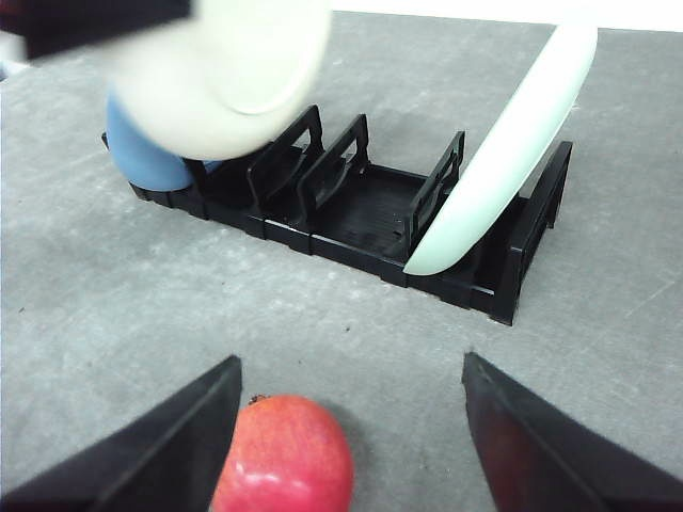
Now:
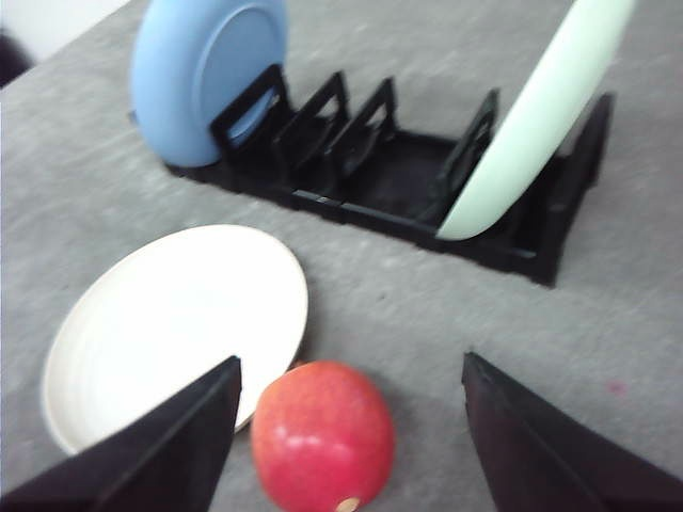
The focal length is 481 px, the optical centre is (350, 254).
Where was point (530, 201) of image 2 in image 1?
[491, 241]
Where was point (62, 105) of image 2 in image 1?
[31, 121]
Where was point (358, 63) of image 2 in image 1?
[332, 97]
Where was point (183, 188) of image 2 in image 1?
[150, 212]
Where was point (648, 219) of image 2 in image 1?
[601, 261]
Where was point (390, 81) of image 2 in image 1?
[363, 117]
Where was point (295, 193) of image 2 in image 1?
[264, 222]
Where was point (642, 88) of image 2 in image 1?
[599, 135]
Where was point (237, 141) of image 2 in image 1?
[209, 167]
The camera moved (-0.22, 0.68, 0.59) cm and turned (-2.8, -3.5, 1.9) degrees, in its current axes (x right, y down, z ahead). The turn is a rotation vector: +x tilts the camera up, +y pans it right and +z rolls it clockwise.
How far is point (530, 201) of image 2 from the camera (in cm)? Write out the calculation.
Same point in image 1: (491, 241)
Lens distortion: small
Corrected for the turn = (491, 241) rotated by (2.8, 3.5, -1.9) degrees = (523, 212)
Disparity in y = 212 − 201 = 11 px
Pixels from centre = 212 − 254 = -42 px
Depth = (focal length × move down − pixels from centre × move ahead) ÷ disparity = (481 × 0.68 − (-42) × 0.59) ÷ 11 = (327.08 − (-24.78)) ÷ 11 = 351.86 ÷ 11 = 32.0 cm
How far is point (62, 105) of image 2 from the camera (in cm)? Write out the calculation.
Same point in image 1: (31, 121)
Lens distortion: small
Corrected for the turn = (31, 121) rotated by (2.8, 3.5, -1.9) degrees = (63, 111)
Disparity in y = 111 − 105 = 6 px, too small to triangulate
Estimated depth ≈ 69.0 cm
